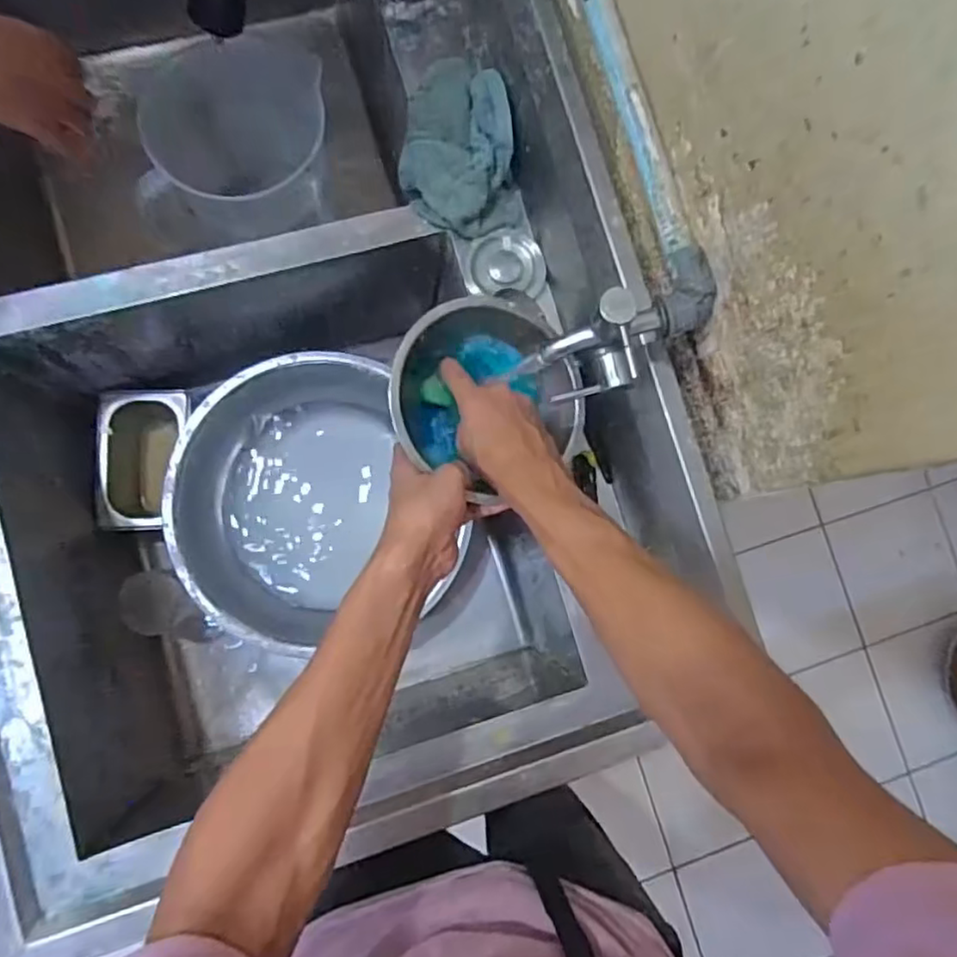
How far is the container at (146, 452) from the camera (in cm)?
88.1
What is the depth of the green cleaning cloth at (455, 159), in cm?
69.0
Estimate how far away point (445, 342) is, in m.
0.532
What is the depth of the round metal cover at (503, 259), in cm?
70.6
